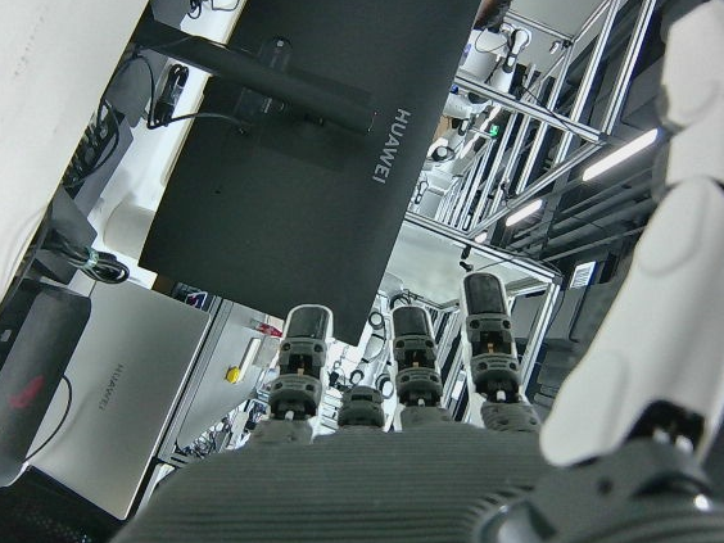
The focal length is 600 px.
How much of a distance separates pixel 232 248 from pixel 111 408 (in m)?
0.34

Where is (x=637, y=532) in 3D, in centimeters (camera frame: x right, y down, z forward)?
(3.4, 3.3, 7.4)

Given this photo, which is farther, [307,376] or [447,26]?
[447,26]

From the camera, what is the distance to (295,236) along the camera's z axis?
0.78 meters

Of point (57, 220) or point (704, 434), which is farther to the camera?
point (57, 220)

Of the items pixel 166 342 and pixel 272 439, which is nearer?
pixel 272 439

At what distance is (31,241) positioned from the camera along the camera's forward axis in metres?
0.58

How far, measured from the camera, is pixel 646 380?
0.275 ft

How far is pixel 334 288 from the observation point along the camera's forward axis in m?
0.77

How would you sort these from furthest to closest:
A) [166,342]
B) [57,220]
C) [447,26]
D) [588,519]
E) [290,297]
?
1. [166,342]
2. [447,26]
3. [290,297]
4. [57,220]
5. [588,519]

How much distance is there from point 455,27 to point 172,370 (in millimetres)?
637

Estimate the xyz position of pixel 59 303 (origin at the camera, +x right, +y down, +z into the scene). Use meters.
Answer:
(-0.375, 0.040, 0.742)

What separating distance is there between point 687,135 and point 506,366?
0.13 metres

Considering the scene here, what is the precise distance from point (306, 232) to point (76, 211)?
11.19 inches

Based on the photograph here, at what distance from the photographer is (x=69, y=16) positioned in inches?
19.60

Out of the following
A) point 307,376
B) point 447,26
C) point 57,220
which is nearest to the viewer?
point 307,376

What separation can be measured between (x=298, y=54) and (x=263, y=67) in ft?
0.39

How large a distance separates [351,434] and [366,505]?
0.02 meters

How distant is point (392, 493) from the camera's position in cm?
9.8

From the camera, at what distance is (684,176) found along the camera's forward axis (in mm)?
96

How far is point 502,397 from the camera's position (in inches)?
8.00

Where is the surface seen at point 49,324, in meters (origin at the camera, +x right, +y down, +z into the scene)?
(-0.385, 0.065, 0.737)

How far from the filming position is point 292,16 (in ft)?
2.74
